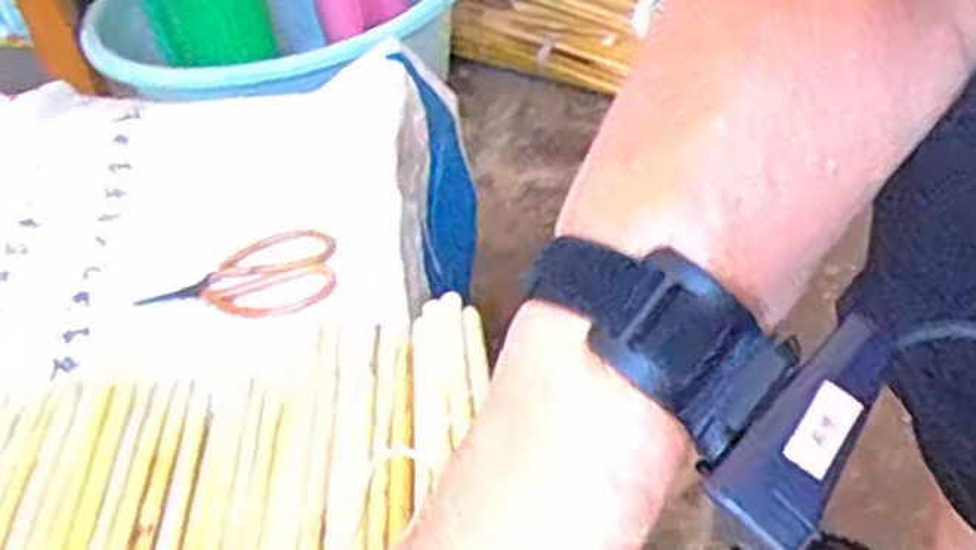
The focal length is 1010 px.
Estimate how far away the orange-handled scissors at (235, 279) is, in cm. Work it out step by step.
Opposite edges: (133, 304), (333, 253)
True span parallel to the image plane ~ 12.2 cm
Span in pixels = sqrt((333 - 133)**2 + (304 - 253)**2) = 206 px
Distance from the camera = focal length * true span / span in pixels = 1010 * 12.2 / 206 = 59.8 cm
